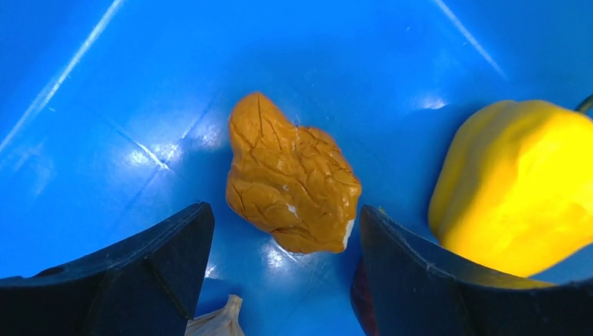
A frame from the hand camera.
1. At what distance from the camera does the point at (123, 205) appear? Give it in mm. Number only.
171
2. What's the distance from my viewpoint to the point at (498, 32)? Give it in mm. Number only.
178
3. distance camera the point at (170, 82)
Give it in mm. Number only.
167
4. What's the camera's distance to the point at (166, 14)? Give it in mm. Number only.
162
5. how far away is the point at (591, 3) from the camera in this shot
Give it in mm. Number only.
139
6. how far apart the point at (166, 14) and the point at (170, 82)
Give it in mm. Number only.
33
